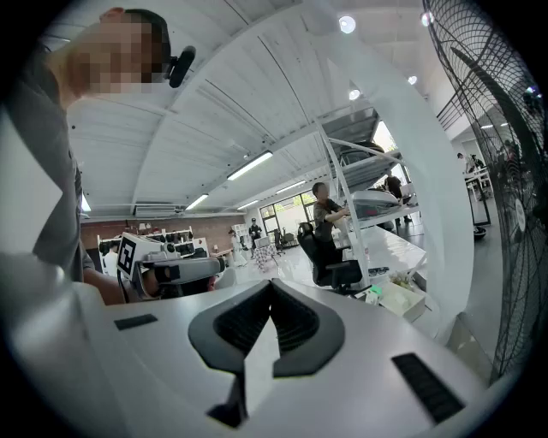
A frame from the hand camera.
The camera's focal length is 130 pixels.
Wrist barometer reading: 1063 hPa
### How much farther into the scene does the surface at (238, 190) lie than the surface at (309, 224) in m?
2.74 meters

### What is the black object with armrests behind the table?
An office chair

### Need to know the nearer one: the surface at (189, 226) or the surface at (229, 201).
the surface at (189, 226)

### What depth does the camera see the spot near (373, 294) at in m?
0.43 meters

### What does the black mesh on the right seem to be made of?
It seems to be made of metal wire.

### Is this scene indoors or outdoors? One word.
Indoors

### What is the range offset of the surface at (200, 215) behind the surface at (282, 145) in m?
2.21 meters

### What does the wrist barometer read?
The wrist barometer reads 1063 hPa.

